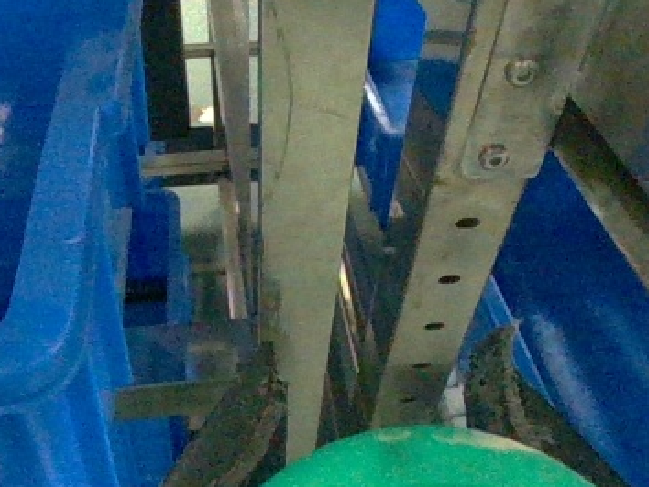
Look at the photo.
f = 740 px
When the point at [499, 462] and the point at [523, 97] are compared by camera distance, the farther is the point at [523, 97].
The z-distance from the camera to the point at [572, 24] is twenty-eight centimetres.
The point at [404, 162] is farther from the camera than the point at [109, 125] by ten centimetres.
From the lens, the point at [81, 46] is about twenty-nine centimetres away.
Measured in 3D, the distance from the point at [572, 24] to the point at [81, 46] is nineteen centimetres.
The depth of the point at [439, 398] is fifty centimetres.
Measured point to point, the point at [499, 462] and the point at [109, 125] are twenty-two centimetres apart.
